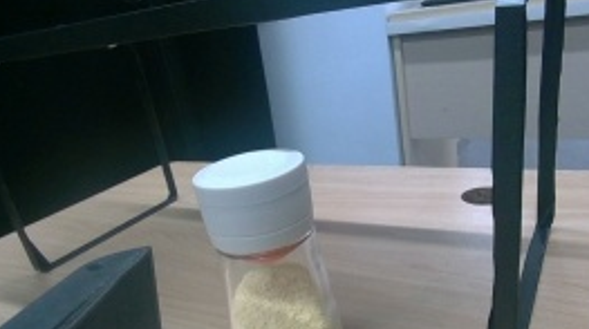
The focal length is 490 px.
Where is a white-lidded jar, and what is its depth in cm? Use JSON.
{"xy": [251, 186], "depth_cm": 24.4}
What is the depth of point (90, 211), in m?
0.76
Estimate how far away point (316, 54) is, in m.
2.03
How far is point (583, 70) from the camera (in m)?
1.61
